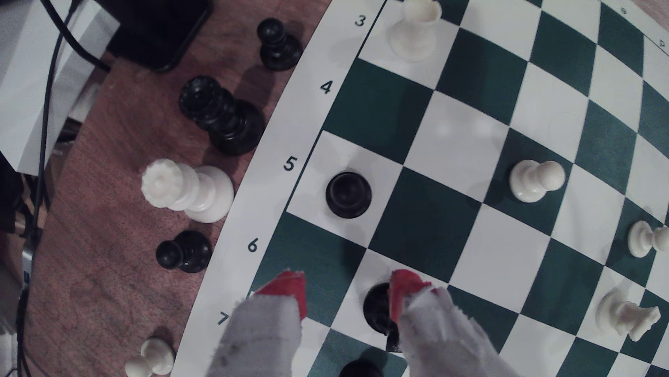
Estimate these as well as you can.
Tell me the distance from the camera to the surface at (382, 158). [centimetres] 17.4
The surface at (229, 27) is how far from the surface at (594, 194)? [centimetres] 18.9
How far are the surface at (367, 353) and the surface at (232, 53) from each other? [centimetres] 14.5
Tell me the distance from the camera to the surface at (232, 53). [centimetres] 17.9
